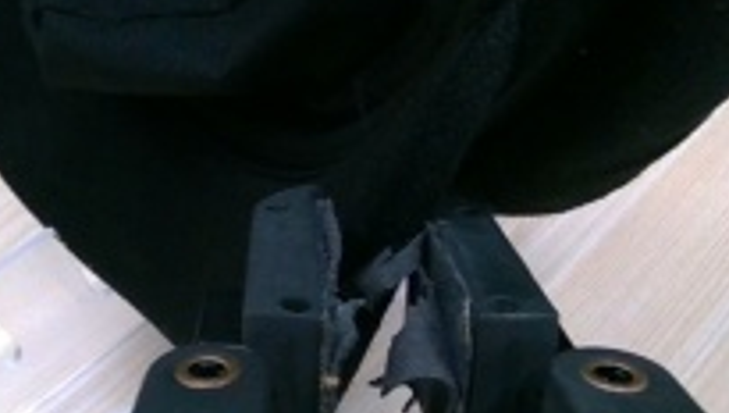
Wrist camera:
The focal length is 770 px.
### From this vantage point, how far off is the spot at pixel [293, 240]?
about 9.5 cm

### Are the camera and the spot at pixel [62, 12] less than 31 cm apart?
yes

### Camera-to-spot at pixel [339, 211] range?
about 11.1 cm

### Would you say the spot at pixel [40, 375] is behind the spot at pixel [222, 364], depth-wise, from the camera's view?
yes

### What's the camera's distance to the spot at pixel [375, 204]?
about 10.2 cm

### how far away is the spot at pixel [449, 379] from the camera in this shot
about 8.5 cm

